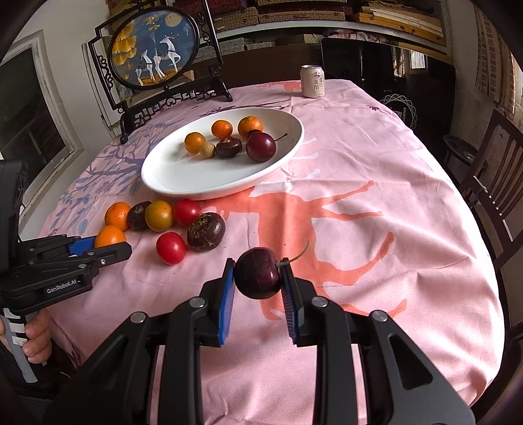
[request] If a pointer moved straight across the picture from left to right, would it pass the drink can at <311, 74> before the dark wrinkled fruit at <206, 232>?
A: yes
B: no
[reply] B
[request] Relative to the dark wrinkled fruit at <206, 232>, does the drink can at <311, 74> belong to the background or the foreground of the shot?
A: the foreground
B: the background
[reply] B
[request] If paint floods the photo upward from the bottom, does the drink can at <311, 74> stay clear of it longer than the dark wrinkled fruit at <206, 232>?
A: no
B: yes
[reply] B
